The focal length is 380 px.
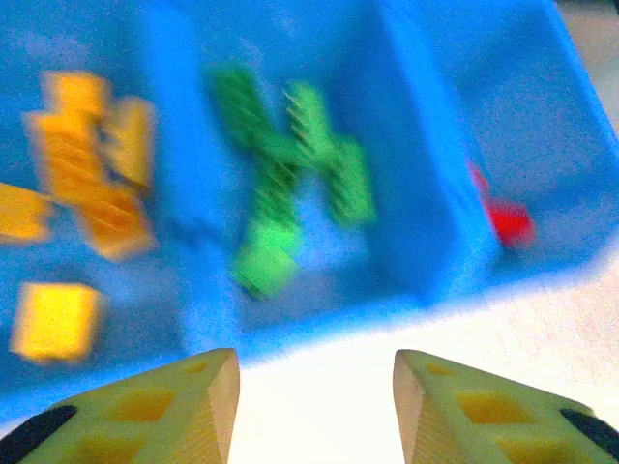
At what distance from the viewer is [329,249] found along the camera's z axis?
304mm

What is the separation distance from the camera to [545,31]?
0.302 m

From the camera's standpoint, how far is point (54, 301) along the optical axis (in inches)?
8.61

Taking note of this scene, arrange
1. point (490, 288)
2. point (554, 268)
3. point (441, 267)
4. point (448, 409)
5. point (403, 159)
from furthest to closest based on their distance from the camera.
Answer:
point (554, 268)
point (490, 288)
point (403, 159)
point (441, 267)
point (448, 409)

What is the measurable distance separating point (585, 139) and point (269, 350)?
0.280 m

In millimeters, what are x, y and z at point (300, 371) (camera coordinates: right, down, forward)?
(-7, 103, 275)

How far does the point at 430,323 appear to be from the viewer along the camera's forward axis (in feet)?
1.036

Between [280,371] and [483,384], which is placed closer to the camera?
[483,384]

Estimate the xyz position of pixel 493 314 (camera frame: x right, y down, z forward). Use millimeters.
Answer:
(165, 75, 335)

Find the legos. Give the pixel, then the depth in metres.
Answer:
[280, 164], 0.268 metres

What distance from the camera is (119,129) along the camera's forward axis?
0.261 m

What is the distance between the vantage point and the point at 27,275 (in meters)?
0.242

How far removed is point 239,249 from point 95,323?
10.5 cm

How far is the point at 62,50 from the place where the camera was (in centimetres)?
24.7

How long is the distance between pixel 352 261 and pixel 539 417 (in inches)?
9.71

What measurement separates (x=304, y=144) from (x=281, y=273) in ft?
0.341

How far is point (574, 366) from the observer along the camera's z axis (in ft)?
1.127
